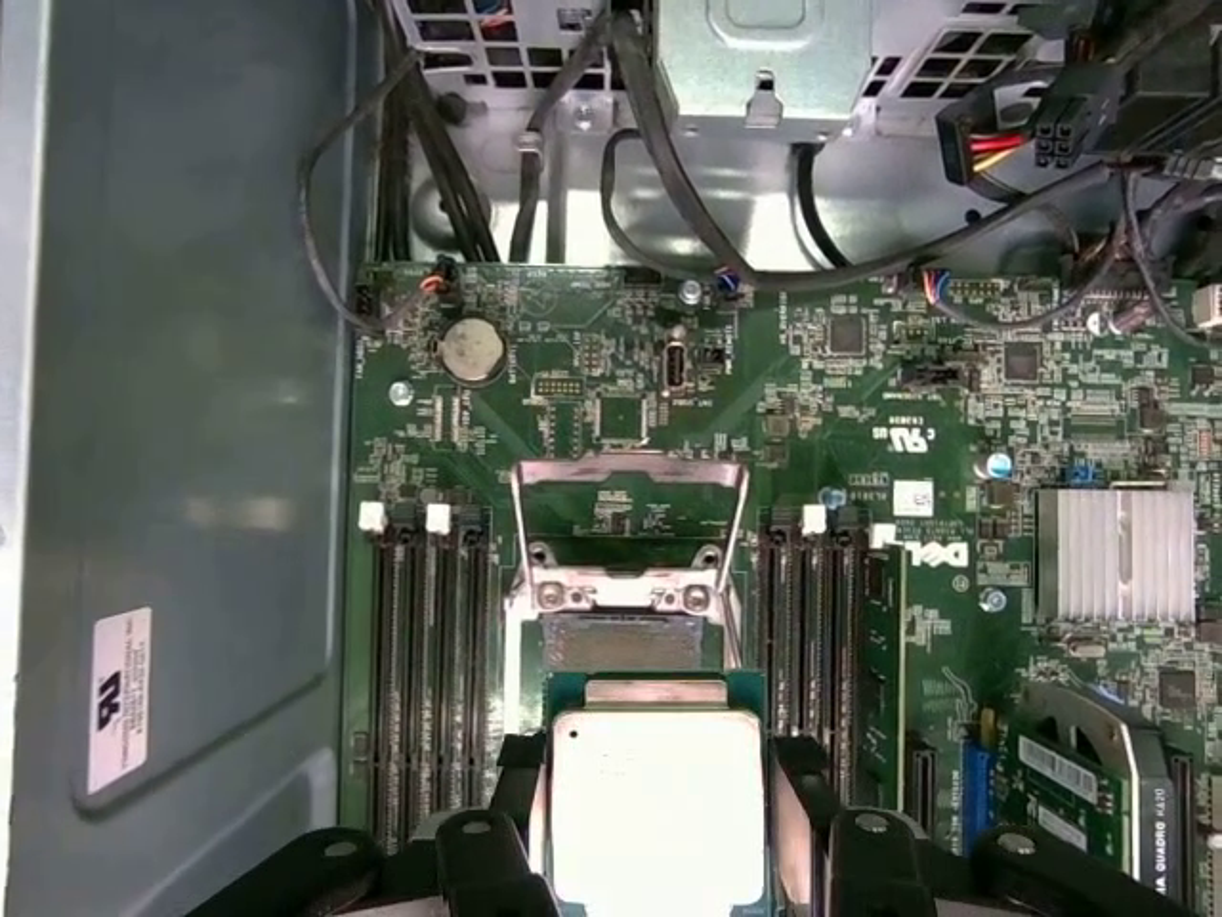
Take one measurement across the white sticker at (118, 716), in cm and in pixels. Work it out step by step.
Real size ≈ 3.0 cm
Edge pixels: (117, 779), (122, 615)
Size in the image = √((122 − 117)² + (779 − 615)²) = 164 px
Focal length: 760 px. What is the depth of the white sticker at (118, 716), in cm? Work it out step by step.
Depth = focal length × real size / size in the image = 760 × 3.0 / 164 = 13.9 cm
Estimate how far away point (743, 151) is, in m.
0.27
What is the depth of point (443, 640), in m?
0.24
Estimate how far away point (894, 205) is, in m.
0.26
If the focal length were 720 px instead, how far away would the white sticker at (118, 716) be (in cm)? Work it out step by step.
Depth = focal length × real size / size in the image = 720 × 3.0 / 164 = 13.2 cm
